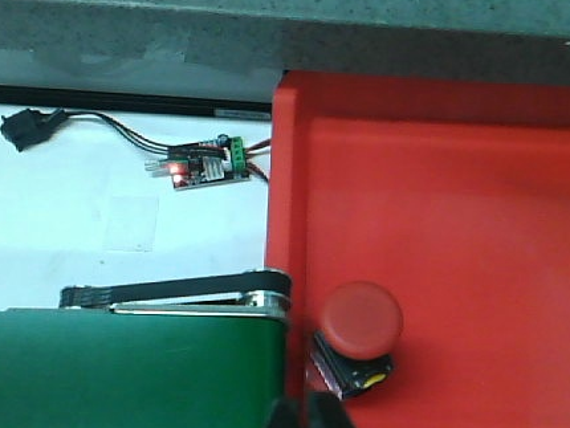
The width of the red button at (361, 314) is 3 centimetres.
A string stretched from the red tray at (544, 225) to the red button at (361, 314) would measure 18 centimetres.
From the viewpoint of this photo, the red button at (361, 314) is 29 centimetres away.
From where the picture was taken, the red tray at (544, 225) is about 41 centimetres away.
